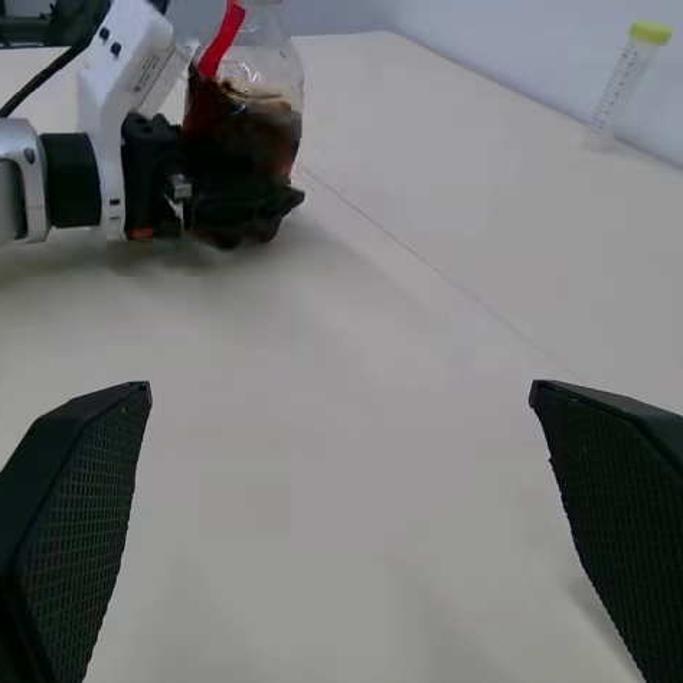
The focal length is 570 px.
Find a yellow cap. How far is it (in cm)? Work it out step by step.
Position in the image: (647, 32)
Edges: (632, 28), (671, 37)
Apparent size = √((671 - 632)² + (37 - 28)²) = 40 px
Physical size ≈ 3.3 cm
Distance from the camera = focal length × physical size / apparent size = 570 × 3.3 / 40 = 47.0 cm
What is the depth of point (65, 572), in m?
0.066
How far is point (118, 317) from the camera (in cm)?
29.5
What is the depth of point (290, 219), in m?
0.389
